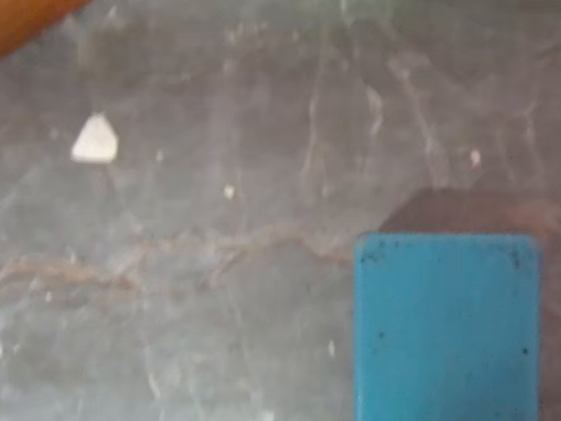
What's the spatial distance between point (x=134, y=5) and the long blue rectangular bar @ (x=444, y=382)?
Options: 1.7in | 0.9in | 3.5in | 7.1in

3.5in

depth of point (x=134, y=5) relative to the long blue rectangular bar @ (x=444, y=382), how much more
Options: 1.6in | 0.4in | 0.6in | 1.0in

1.6in

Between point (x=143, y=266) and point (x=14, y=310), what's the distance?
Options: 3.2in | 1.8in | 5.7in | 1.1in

1.1in

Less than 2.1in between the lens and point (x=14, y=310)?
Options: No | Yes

No

